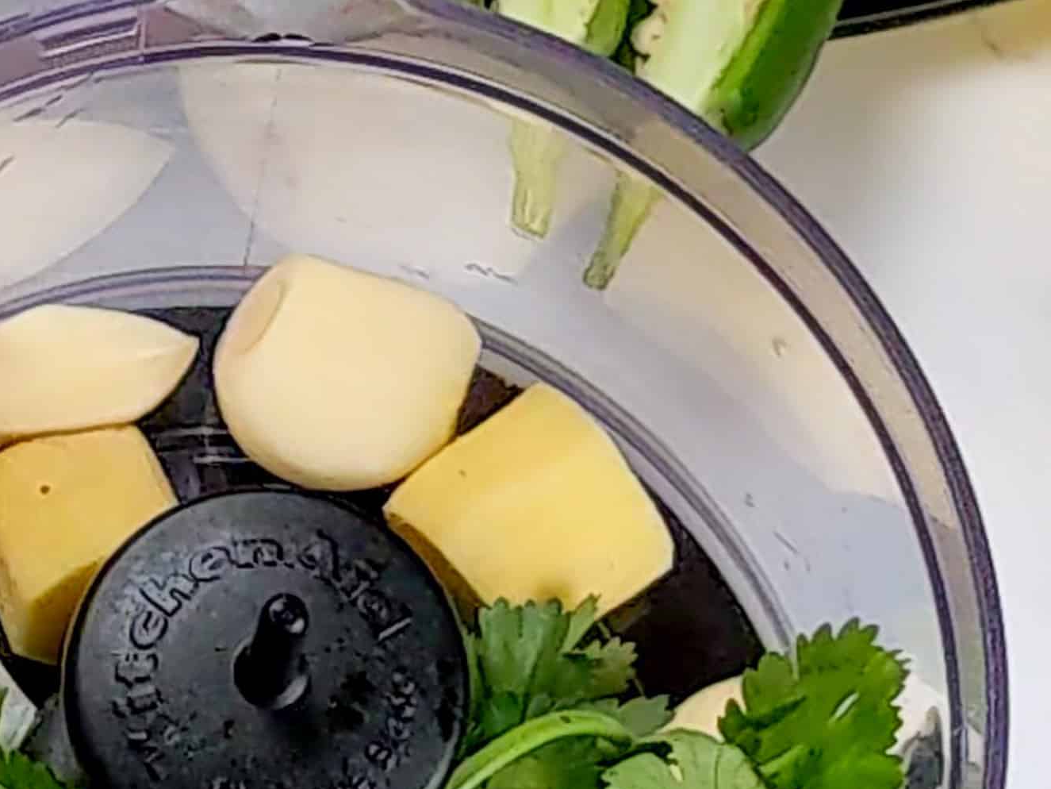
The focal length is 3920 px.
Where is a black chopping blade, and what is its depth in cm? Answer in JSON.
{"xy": [266, 683], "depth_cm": 41.1}
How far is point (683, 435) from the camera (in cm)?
51.1
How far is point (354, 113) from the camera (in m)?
0.501
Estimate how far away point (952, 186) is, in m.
0.534
